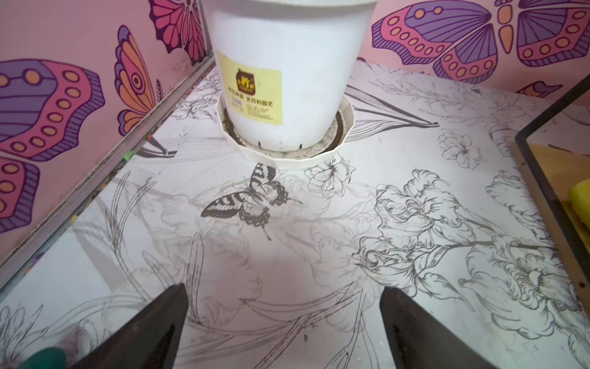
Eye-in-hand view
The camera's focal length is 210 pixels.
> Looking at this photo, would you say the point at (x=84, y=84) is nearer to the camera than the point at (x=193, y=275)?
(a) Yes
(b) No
(b)
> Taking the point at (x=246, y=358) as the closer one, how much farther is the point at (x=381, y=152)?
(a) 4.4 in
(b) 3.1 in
(a)
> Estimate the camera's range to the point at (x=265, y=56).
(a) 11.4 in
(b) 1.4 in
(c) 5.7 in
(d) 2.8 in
(c)
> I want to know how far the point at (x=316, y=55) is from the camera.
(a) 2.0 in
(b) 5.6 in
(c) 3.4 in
(b)
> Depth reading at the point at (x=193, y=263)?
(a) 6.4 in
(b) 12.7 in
(a)
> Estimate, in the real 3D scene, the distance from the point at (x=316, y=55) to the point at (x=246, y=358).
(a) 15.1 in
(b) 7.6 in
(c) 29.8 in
(b)
